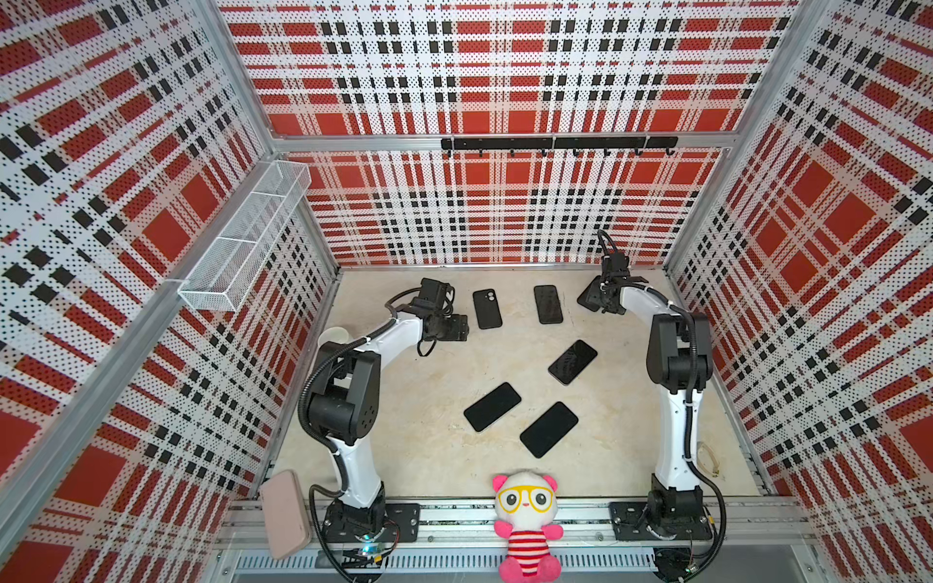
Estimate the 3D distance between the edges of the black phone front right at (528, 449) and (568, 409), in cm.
14.2
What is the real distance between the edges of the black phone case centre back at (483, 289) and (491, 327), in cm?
14.4
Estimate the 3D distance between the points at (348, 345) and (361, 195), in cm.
65.0
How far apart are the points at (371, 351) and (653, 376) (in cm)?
49.7
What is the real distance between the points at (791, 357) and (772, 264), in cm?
21.6
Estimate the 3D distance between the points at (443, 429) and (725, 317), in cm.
82.9
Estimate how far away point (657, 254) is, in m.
1.231
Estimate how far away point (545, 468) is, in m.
0.822
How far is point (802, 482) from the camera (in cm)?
76.3
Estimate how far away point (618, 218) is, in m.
1.144
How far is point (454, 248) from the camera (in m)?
1.245
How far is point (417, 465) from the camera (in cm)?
83.0
